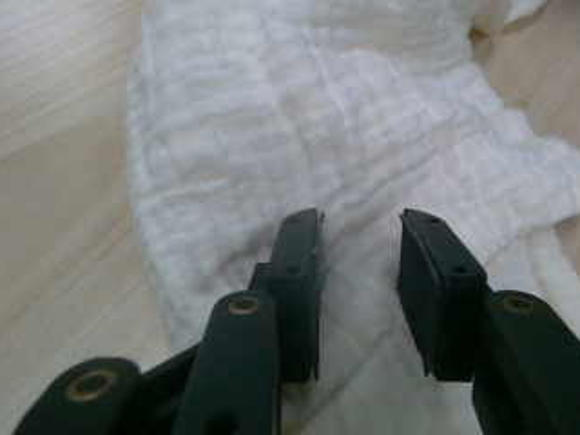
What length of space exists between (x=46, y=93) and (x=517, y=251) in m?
0.153

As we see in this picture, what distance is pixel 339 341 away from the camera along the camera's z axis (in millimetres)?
93

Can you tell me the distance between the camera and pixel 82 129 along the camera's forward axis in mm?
130

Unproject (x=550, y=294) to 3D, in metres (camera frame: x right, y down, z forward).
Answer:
(0.070, 0.021, 0.099)

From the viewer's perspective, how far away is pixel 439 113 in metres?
0.121

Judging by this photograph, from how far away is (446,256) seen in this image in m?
0.075

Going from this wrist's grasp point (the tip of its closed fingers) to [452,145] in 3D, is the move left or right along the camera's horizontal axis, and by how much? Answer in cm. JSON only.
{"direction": "right", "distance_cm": 3.2}

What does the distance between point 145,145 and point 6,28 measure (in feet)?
0.288

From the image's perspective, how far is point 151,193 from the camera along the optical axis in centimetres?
9.8

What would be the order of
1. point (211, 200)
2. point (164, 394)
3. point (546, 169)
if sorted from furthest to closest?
point (546, 169) > point (211, 200) > point (164, 394)

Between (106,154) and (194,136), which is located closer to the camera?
(194,136)

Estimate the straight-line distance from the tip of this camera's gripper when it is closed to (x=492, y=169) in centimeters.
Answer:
4.7

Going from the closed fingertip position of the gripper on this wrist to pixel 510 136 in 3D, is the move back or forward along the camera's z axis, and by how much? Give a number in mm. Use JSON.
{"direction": "forward", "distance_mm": 20}

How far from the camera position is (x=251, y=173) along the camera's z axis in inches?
3.84

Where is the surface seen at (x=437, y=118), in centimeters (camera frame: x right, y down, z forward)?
(4.6, -3.1, 11.9)

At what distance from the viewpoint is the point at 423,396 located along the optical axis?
10.2 cm

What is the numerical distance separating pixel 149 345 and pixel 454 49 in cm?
14.7

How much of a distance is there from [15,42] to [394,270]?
0.148 meters

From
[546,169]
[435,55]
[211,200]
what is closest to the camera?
[211,200]

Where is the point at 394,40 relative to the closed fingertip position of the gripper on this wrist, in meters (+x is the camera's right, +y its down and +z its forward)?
(0.017, -0.069, 0.022)

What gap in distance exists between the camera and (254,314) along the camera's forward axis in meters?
0.067

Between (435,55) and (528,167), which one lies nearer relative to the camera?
(528,167)

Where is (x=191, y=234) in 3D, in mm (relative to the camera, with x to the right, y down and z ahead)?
(-22, 4, 93)

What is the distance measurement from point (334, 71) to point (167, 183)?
0.197ft

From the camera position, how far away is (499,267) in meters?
0.098

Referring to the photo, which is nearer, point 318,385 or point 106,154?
point 318,385

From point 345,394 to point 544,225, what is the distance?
0.261 ft
